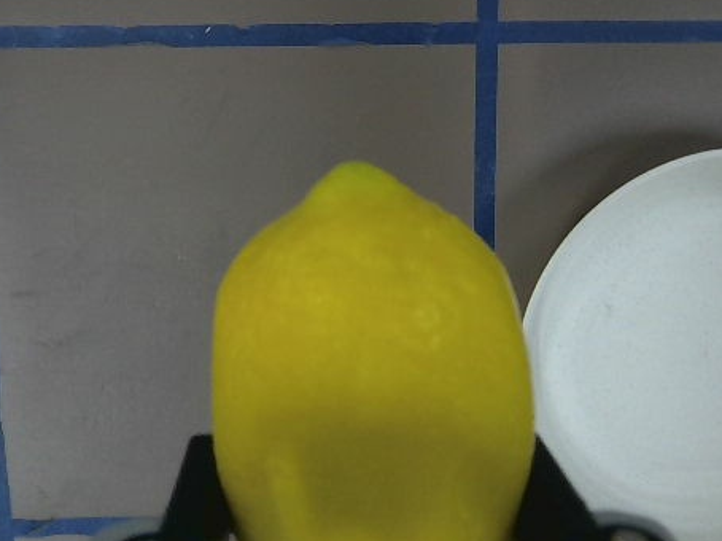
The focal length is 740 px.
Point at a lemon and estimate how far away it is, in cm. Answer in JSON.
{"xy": [374, 435], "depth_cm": 12.4}
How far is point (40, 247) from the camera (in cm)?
34.6
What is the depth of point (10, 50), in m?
0.333
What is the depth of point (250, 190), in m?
0.344
